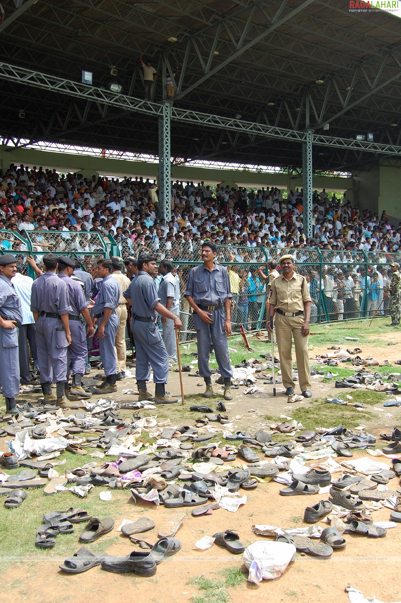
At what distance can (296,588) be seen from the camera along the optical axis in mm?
2847

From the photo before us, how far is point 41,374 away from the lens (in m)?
6.56

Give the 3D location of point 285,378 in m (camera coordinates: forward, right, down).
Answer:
(7.12, 1.15, 1.04)

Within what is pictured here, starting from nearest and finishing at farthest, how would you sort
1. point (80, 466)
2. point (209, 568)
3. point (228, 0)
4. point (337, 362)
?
point (209, 568), point (80, 466), point (337, 362), point (228, 0)

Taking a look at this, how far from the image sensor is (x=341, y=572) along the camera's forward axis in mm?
2977

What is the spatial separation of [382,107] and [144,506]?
26677mm

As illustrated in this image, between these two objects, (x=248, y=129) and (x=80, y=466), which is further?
(x=248, y=129)

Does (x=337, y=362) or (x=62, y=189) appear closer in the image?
(x=337, y=362)

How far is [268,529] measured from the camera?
337cm

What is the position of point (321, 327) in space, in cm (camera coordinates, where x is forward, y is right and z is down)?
(1353, 309, 66)

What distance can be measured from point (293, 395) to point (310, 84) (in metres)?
19.0

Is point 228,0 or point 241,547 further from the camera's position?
point 228,0

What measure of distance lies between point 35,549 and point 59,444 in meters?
1.81

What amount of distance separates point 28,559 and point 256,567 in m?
1.33

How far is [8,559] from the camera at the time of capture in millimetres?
3122

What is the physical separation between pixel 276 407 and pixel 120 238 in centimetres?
829

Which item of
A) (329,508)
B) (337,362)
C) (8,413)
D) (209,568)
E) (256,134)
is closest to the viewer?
(209,568)

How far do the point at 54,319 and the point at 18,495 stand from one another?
2826 mm

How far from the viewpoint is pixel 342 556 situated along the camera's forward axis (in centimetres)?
313

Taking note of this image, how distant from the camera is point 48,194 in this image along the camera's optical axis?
56.5 ft

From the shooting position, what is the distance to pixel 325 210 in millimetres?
28054

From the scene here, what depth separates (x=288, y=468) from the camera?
4483mm

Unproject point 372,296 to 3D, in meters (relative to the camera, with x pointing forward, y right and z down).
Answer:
(15.84, 5.16, -0.15)
